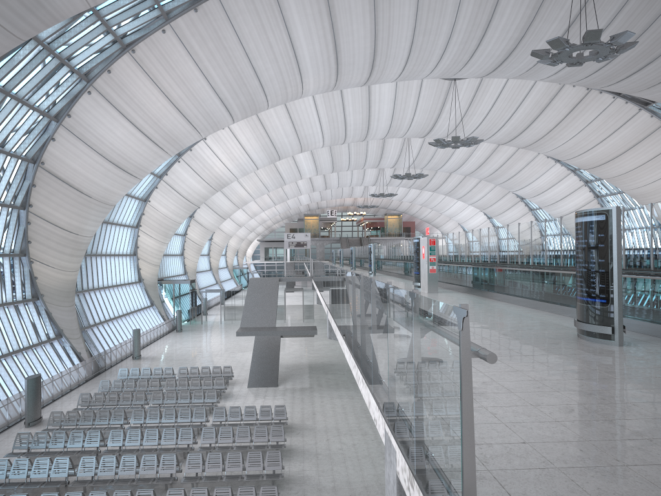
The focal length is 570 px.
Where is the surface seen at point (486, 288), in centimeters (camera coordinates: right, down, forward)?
(451, 117, 1655)

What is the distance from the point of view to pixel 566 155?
51576mm

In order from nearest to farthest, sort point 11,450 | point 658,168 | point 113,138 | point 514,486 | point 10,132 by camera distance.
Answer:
point 514,486, point 11,450, point 10,132, point 113,138, point 658,168

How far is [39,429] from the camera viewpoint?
68.7ft

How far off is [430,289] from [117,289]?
29512 millimetres

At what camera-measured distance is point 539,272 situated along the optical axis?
1282cm

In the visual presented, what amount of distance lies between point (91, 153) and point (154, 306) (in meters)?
23.4

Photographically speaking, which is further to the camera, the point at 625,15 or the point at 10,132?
the point at 625,15

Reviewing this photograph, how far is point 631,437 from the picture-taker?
3925 mm

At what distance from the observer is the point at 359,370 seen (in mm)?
6261

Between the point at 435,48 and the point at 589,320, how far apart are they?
2467 centimetres

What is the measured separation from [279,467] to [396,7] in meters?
20.8

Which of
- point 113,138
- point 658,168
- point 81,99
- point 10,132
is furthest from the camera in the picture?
point 658,168

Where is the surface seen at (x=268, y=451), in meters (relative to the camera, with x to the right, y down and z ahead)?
(-1.70, 5.60, 15.74)

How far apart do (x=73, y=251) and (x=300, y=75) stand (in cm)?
1521

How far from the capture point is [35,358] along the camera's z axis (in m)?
26.4

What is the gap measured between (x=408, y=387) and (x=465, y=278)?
51.6 feet

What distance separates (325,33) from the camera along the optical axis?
27.2 m

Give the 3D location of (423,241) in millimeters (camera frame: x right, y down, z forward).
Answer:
(3080, -204, 19032)

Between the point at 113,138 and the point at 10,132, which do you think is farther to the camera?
the point at 113,138

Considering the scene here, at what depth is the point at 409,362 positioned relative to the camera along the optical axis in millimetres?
3401

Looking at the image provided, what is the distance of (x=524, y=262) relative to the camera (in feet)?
57.7
